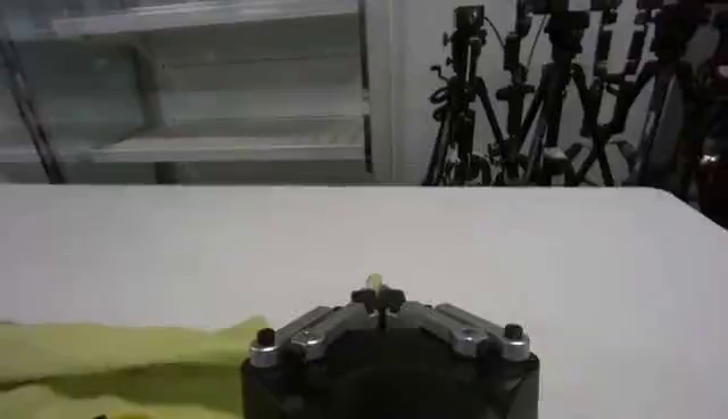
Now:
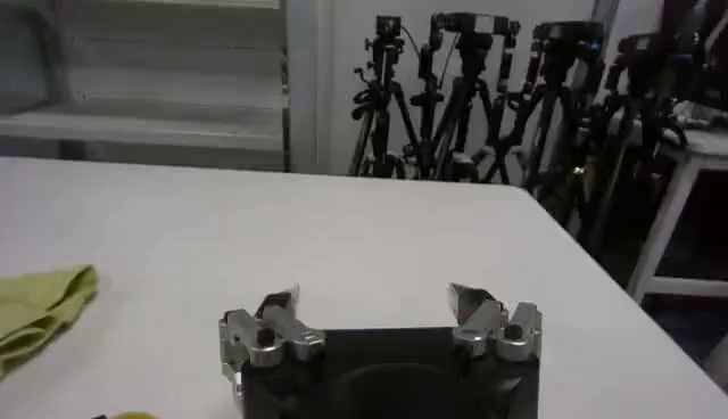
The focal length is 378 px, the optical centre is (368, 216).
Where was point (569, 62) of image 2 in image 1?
[688, 32]
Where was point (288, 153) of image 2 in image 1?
[370, 161]
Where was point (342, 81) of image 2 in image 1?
[419, 81]
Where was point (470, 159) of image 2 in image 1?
[563, 154]
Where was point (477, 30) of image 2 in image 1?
[570, 8]
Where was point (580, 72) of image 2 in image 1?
[706, 42]
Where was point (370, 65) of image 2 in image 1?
[449, 61]
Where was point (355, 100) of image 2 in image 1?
[432, 100]
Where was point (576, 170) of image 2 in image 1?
[704, 158]
